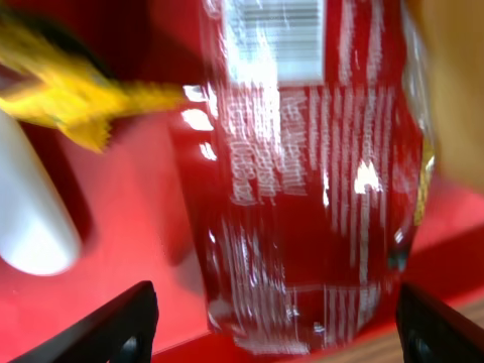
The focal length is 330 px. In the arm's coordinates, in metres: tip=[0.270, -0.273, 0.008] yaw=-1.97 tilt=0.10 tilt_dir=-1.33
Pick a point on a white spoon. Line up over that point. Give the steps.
White spoon: pixel (7, 202)
Where the gripper would land: (272, 257)
Error right in the picture ≈ -0.072 m
Error up in the picture ≈ 0.028 m
Picture right, in the arm's axes = (cos(yaw), sin(yaw)) = (cos(-1.97), sin(-1.97)) = (-0.389, -0.921)
Picture up, in the arm's axes = (-sin(yaw), cos(yaw)) = (0.921, -0.389)
Move = error right · picture right + error up · picture up = -0.072 · (-0.389, -0.921) + 0.028 · (0.921, -0.389) = (0.054, 0.055) m
Target = tip + move = (0.270, -0.273) + (0.054, 0.055) = (0.324, -0.218) m
Distance to move = √(0.054² + 0.055²) = 0.077 m
Lined up to begin with (within 0.02 m)? 0.077 ≥ 0.02, so no
